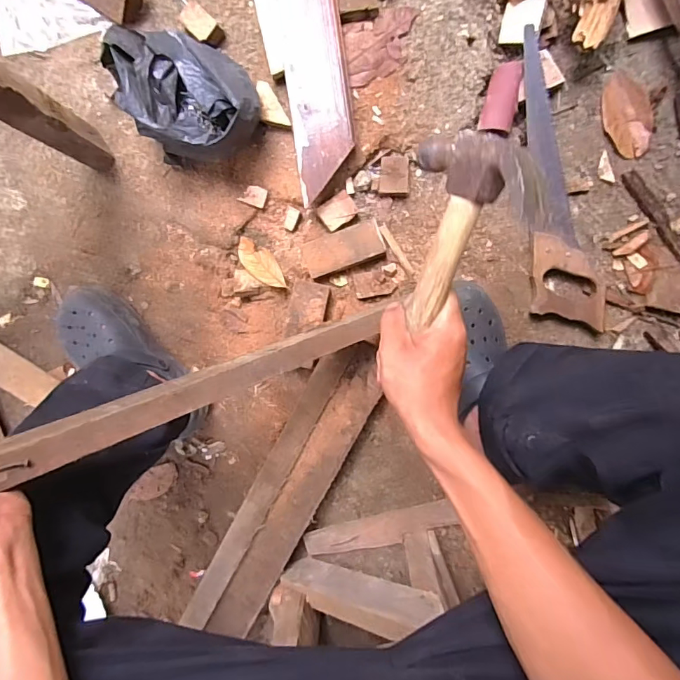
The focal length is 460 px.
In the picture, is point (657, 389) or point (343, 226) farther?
point (343, 226)

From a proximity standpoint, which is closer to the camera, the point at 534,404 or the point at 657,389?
the point at 657,389

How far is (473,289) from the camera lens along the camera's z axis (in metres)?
0.624

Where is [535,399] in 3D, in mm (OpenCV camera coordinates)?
(214, 63, 542)

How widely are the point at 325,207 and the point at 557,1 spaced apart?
42.4 centimetres

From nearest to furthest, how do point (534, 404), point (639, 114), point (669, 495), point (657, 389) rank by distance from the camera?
point (669, 495)
point (657, 389)
point (534, 404)
point (639, 114)

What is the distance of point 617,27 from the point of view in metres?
0.647

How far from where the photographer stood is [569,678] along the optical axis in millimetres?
316

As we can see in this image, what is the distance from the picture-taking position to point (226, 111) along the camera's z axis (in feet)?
1.972

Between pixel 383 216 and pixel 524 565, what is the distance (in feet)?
1.660

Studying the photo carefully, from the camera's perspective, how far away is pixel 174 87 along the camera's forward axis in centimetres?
62.8

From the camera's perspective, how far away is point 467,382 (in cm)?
62.4

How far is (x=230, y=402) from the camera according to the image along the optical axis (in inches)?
28.85

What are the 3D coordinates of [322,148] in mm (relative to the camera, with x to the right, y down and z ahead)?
(-27, -274, 640)

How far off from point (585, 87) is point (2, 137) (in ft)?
2.935

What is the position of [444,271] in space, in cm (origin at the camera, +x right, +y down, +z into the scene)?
(8.2, -5.7, 37.8)

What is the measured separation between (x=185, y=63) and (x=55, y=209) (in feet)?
1.014

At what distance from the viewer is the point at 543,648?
0.326m

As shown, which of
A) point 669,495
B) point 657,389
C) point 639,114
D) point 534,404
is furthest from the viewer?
point 639,114

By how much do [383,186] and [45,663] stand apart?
640 mm

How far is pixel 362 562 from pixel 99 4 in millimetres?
949

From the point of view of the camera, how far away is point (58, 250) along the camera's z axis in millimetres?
697

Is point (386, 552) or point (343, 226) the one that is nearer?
point (343, 226)
